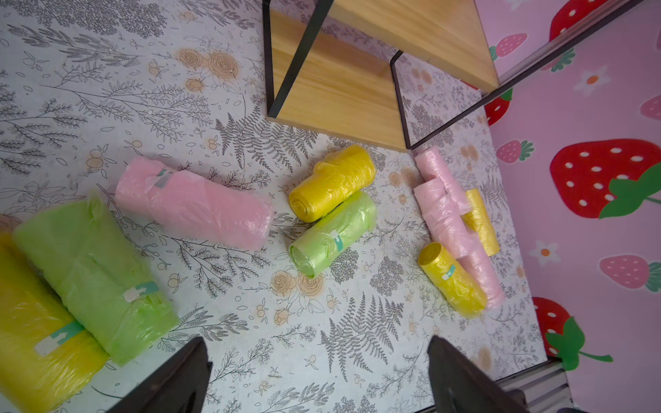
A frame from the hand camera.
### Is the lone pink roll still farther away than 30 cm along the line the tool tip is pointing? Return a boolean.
False

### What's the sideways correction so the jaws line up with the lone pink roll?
Left by 12.3 cm.

